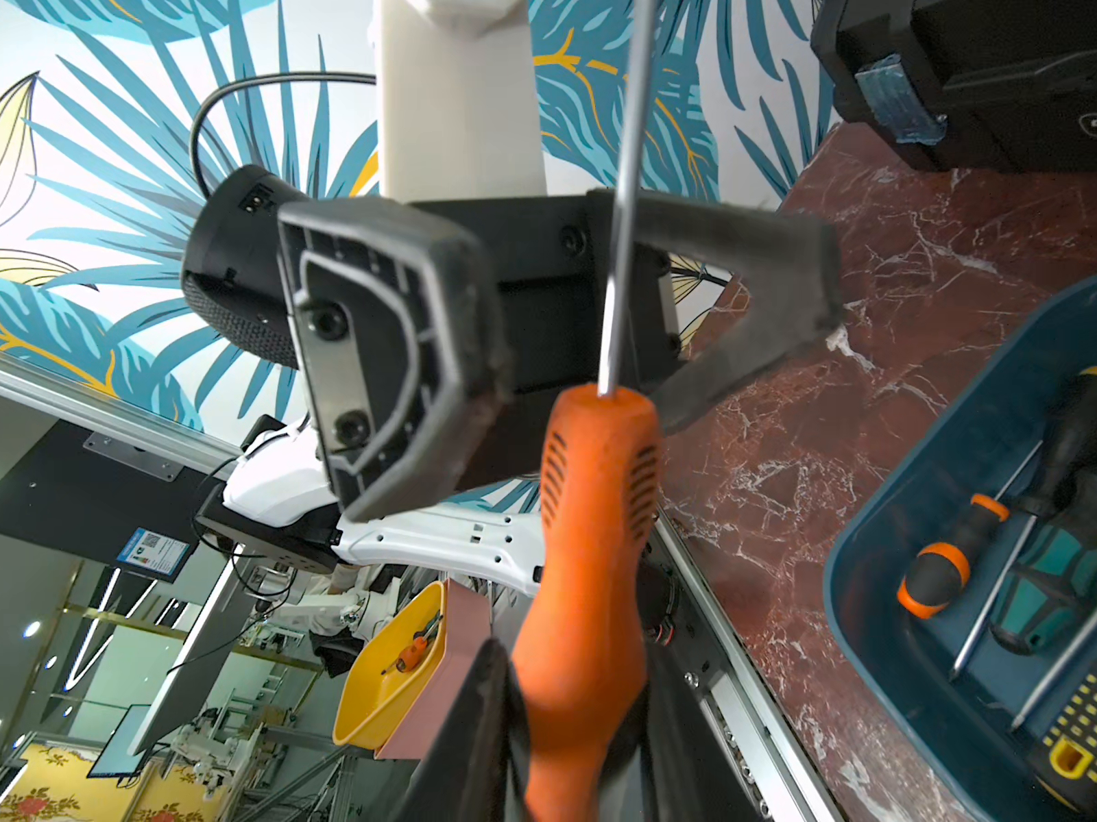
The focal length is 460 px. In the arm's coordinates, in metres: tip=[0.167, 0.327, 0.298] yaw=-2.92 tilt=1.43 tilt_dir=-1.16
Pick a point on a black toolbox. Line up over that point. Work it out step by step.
Black toolbox: at (991, 83)
Spot straight below the gripper: (587, 668)
Offset right in the image ≈ 0.199 m
Offset up in the image ≈ 0.303 m
Image right, in the arm's axes = (cos(yaw), sin(yaw)) = (cos(-2.92), sin(-2.92)) = (-0.976, -0.220)
Image up, in the arm's axes = (-sin(yaw), cos(yaw)) = (0.220, -0.976)
Move = offset right × image right + offset up × image up = 0.199 × (-0.976, -0.220) + 0.303 × (0.220, -0.976) = (-0.128, -0.340) m
New position = tip + move = (0.167, 0.327) + (-0.128, -0.340) = (0.039, -0.013) m
Length of the move = √((-0.128)² + (-0.340)²) = 0.363 m
Lined up to begin with (within 0.02 m)? 0.363 ≥ 0.02, so no
